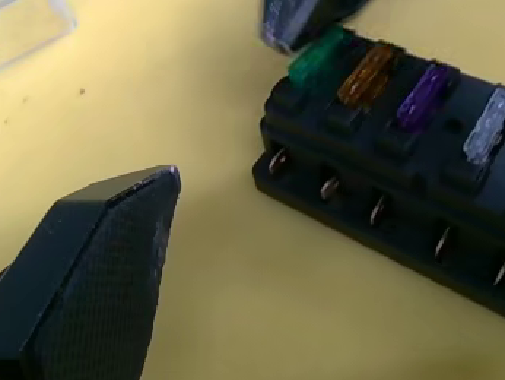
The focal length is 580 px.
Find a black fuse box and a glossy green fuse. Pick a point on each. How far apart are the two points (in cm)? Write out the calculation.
Black fuse box: at (483, 234), depth ≈ 12.8 cm
Glossy green fuse: at (317, 56), depth ≈ 14.9 cm
Difference in the image plane ≈ 5.6 cm
Depth difference = 14.9 − 12.8 = 2.1 cm
Total distance = √(difference in the image plane² + depth difference²) = √(5.6² + 2.1²) = 6.0 cm
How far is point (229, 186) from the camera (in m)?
0.158
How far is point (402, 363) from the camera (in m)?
0.127
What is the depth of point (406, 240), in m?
0.141
